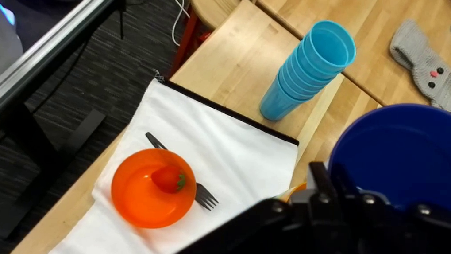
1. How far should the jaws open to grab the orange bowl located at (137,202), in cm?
Around 11.9 centimeters across.
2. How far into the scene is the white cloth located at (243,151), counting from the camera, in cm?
59.8 centimeters or so.
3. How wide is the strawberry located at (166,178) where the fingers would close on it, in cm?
roughly 4.2 centimeters
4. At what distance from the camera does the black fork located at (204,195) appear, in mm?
It's roughly 544 millimeters from the lens.
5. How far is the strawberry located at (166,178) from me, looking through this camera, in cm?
That's 49.6 centimeters.
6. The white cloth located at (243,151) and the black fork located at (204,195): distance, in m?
roughly 0.111 meters
